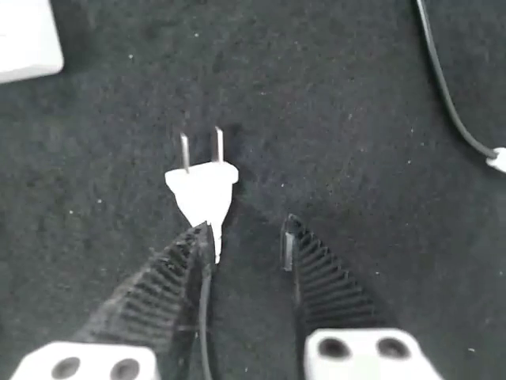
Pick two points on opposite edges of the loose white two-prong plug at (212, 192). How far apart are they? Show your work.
True size ≈ 2.2 cm
Edge pixels: (178, 207), (233, 184)
Size in the image = sqrt((233 - 178)^2 + (207 - 184)^2) = 60 px
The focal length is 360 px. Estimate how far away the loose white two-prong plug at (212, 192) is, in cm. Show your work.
Depth = focal length * true size / size in the image = 360 * 2.2 / 60 = 13.2 cm
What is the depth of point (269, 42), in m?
0.128
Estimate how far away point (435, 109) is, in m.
0.138
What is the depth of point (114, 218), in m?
0.134
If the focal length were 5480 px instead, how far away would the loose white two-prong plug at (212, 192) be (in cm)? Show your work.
Depth = focal length * true size / size in the image = 5480 * 2.2 / 60 = 200.9 cm
